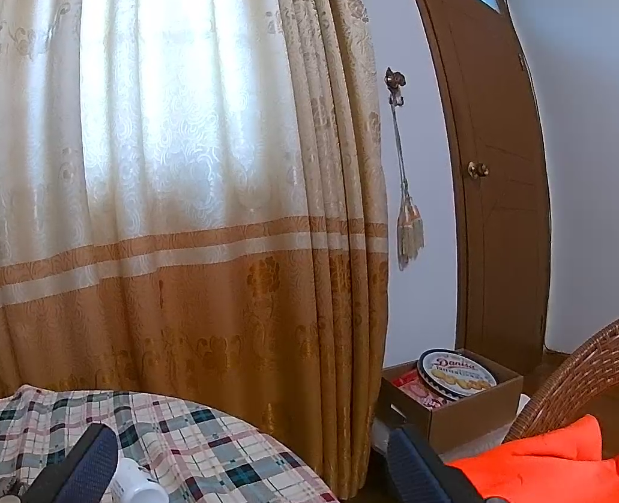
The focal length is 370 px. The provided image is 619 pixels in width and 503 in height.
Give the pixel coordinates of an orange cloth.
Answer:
[567, 482]

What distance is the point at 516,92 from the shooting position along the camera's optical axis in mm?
1438

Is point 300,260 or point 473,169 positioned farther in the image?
point 473,169

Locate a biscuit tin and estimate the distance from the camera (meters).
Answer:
(457, 374), 0.939 meters

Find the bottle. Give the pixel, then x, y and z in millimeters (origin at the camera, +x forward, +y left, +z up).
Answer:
(142, 491), at (184, 106, -154)

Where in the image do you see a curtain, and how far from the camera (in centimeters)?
(127,212), 57.6 centimeters

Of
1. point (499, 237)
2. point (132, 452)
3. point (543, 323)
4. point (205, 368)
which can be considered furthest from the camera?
point (543, 323)

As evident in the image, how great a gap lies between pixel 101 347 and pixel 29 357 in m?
0.14

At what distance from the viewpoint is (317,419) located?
2.484 feet

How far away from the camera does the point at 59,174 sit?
48.7cm

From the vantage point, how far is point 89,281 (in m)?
0.51

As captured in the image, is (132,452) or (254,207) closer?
(132,452)

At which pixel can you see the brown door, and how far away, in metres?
(487,152), 1.302 metres

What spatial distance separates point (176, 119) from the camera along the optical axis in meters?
0.66

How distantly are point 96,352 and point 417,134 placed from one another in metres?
1.06

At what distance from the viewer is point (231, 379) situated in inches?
28.62

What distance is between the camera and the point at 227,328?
0.72 metres

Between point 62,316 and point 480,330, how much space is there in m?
1.35

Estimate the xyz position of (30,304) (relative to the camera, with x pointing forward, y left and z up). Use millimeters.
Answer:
(476, 453, -67)

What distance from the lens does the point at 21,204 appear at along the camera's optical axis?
472 millimetres

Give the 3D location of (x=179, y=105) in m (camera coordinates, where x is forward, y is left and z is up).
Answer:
(0.661, 0.242, 0.299)

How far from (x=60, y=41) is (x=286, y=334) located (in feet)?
2.48
